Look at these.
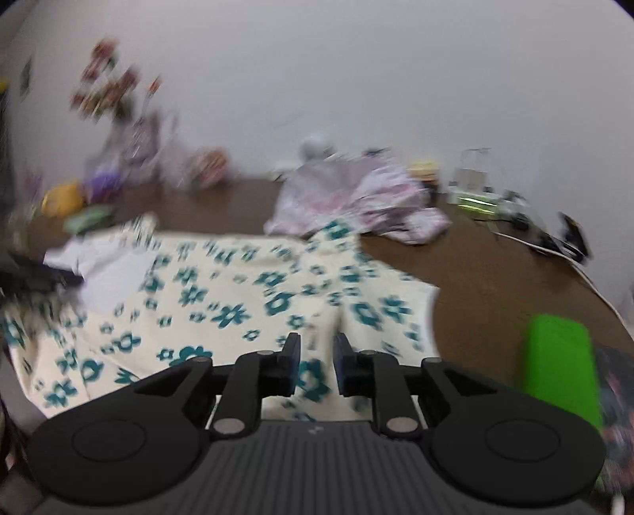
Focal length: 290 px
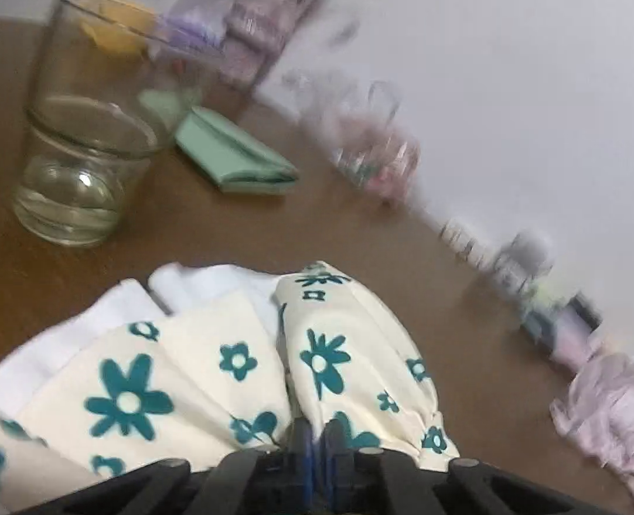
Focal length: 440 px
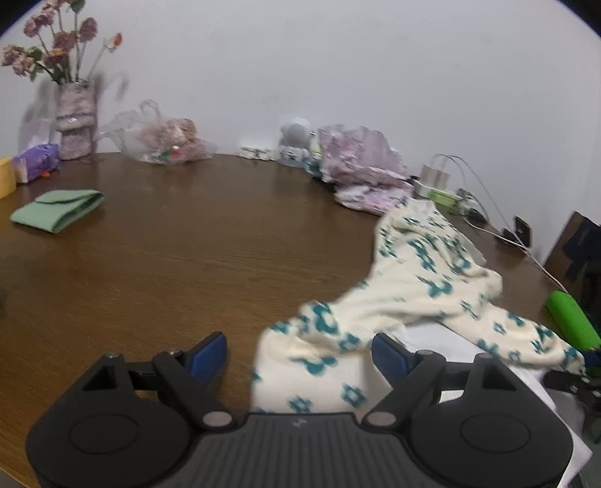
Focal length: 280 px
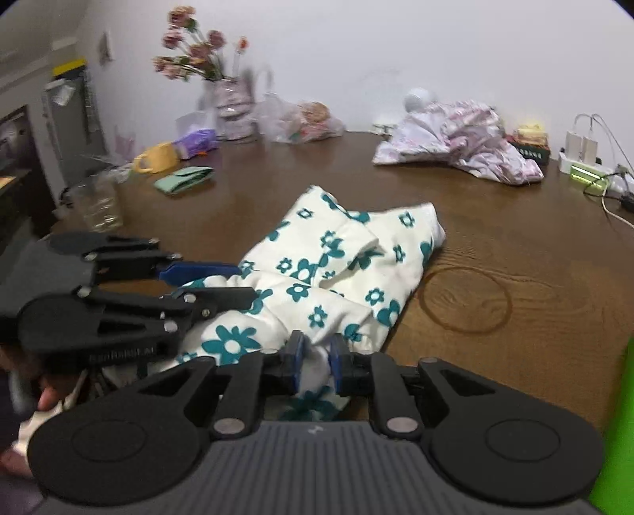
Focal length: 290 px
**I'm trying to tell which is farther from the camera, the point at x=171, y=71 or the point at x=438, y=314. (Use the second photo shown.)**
point at x=438, y=314

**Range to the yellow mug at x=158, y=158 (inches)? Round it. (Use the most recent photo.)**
31

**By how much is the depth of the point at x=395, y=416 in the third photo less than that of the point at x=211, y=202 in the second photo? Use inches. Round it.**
12

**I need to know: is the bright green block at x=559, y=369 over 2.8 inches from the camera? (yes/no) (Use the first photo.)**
Yes.

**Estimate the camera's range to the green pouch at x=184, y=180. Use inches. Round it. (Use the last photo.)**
22

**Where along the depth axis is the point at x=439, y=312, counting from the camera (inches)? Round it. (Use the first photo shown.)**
11

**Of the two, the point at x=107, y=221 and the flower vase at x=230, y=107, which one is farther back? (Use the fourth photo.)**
flower vase at x=230, y=107

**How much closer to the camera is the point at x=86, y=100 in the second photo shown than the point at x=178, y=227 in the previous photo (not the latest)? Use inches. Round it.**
6

